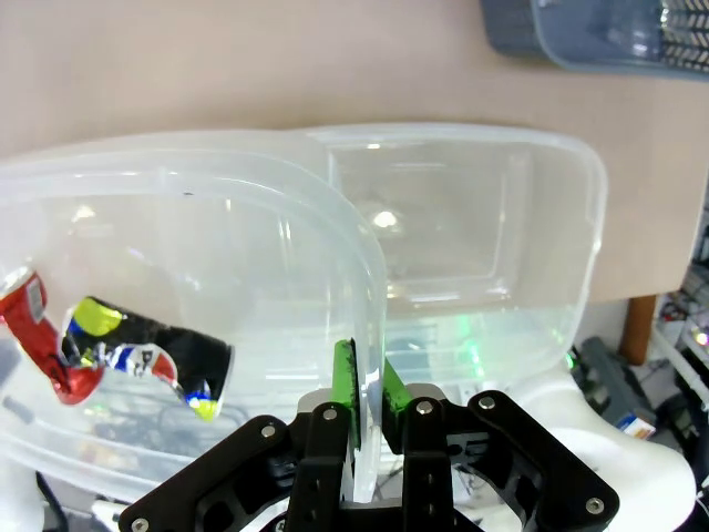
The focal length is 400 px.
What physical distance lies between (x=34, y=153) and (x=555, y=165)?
526mm

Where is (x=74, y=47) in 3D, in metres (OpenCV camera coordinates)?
(-0.270, -0.218, 0.273)

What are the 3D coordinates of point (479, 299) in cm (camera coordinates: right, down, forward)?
(12.9, 2.7, 40.5)

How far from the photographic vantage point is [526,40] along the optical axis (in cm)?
20.9

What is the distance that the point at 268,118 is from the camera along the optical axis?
320 mm

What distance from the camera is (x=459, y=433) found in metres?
0.10

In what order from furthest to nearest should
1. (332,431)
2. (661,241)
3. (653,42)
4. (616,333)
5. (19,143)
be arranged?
(616,333)
(661,241)
(19,143)
(653,42)
(332,431)

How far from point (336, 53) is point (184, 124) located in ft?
0.48

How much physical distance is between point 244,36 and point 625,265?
0.46m

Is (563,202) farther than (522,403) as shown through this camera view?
No

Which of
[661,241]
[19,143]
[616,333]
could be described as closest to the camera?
[19,143]

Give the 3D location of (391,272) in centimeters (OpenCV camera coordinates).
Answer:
(3.5, -0.2, 38.9)

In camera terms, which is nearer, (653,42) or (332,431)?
(332,431)

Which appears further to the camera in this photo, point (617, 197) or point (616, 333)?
point (616, 333)

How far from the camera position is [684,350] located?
1450 mm

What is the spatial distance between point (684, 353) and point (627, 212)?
175.0 centimetres

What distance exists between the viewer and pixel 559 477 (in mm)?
76

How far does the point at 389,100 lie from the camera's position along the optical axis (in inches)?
12.41

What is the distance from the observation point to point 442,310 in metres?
0.41

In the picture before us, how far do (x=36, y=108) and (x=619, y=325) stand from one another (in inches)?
72.41

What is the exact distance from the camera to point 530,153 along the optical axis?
1.095ft

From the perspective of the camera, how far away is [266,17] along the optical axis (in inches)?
10.98

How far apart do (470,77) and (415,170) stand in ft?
0.32
